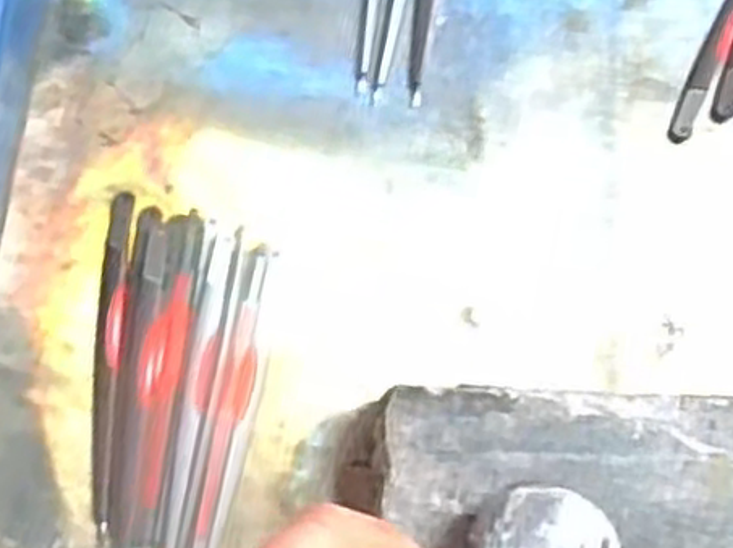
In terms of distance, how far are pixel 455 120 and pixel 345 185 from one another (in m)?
0.044

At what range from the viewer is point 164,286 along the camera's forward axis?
1.121 ft

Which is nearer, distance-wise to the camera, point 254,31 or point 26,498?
point 26,498

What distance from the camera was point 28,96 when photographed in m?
0.361

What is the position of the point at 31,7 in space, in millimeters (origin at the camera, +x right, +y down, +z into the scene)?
(-116, -92, 368)

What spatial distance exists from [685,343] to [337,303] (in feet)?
0.370

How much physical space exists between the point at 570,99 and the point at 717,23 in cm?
6.1

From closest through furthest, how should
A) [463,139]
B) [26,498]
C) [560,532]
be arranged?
1. [560,532]
2. [26,498]
3. [463,139]

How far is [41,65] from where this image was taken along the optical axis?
0.364m

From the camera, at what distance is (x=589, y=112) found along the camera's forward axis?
1.212 feet

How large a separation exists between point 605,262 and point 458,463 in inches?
3.72

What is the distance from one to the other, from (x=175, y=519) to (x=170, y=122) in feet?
0.423

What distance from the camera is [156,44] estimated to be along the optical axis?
36.8 cm

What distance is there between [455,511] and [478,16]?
174mm

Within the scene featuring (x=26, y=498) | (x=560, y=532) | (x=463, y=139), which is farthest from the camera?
(x=463, y=139)

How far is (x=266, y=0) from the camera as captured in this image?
376 millimetres

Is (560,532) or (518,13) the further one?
(518,13)

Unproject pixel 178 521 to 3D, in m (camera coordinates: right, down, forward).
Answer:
(-0.057, 0.074, 0.329)

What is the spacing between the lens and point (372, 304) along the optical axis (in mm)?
350

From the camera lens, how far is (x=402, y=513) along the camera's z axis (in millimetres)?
300

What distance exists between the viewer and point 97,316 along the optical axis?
34.7 centimetres

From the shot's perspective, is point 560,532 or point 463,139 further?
point 463,139

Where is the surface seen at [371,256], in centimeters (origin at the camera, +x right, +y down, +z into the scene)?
(0.2, -0.6, 35.5)
